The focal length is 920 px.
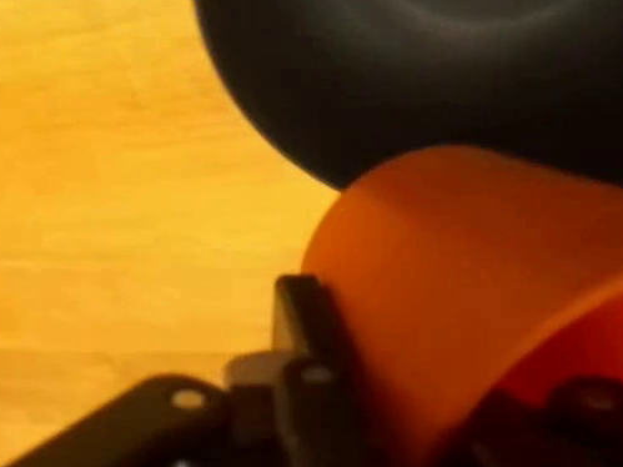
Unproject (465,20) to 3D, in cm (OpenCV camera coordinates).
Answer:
(5.4, -7.7, 34.7)

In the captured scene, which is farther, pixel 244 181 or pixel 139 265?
pixel 139 265

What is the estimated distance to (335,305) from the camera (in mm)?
156

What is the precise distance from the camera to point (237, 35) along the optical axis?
12.14 inches

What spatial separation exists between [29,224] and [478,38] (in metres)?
0.259

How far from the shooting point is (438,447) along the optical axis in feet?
0.377

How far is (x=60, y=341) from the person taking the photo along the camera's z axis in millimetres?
552

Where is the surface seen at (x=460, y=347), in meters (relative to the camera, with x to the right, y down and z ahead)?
(0.018, 0.014, 0.119)

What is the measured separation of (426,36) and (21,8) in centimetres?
17.3

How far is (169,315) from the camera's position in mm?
514

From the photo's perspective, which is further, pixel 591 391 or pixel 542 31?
pixel 542 31

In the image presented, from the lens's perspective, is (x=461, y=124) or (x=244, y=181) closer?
(x=461, y=124)

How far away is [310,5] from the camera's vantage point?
333 millimetres

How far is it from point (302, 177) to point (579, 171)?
5.50 inches

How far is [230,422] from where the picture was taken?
12.3 centimetres

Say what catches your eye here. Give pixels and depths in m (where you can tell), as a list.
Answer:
- cup [475,251]
- bowl [512,84]: 0.347 m

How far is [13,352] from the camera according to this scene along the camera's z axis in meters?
0.571

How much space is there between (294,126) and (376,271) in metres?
0.178
